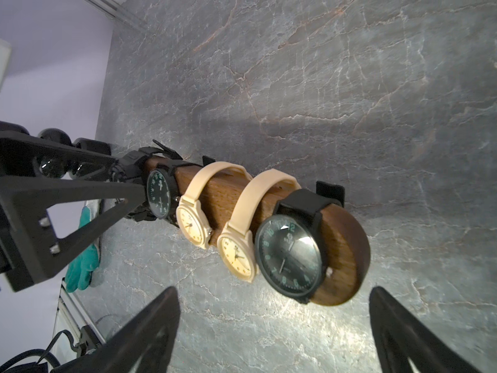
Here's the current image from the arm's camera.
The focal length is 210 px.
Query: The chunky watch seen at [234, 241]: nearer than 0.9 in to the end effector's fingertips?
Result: No
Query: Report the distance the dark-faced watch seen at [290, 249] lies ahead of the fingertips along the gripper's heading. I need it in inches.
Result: 0.6
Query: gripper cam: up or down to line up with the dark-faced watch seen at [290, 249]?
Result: up
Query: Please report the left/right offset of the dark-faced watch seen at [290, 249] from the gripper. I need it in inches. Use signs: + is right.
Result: 0.3
